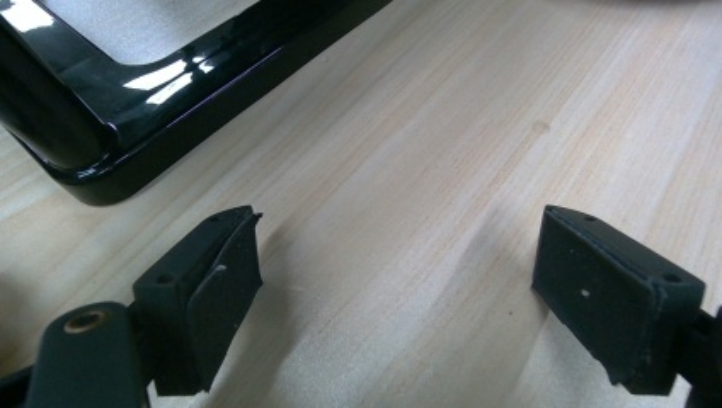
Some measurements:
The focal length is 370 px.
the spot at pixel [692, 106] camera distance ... 136 millimeters
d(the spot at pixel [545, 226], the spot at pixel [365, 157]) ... 61 millimeters
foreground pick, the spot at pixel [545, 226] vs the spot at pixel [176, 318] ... the spot at pixel [176, 318]
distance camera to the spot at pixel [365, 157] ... 123 millimeters
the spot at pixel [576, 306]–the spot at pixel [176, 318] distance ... 76 millimeters
